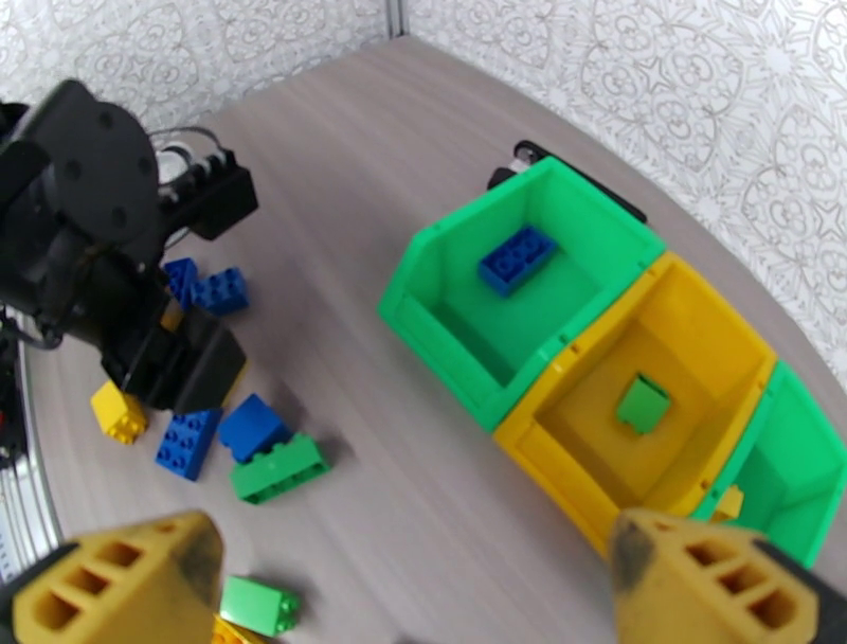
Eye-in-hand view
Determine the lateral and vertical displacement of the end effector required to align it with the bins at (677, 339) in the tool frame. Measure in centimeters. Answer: 20.5cm right, then 6.7cm down
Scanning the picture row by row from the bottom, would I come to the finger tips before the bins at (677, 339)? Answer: yes
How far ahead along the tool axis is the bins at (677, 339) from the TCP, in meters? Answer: 0.211m
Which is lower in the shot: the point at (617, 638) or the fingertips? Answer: the point at (617, 638)
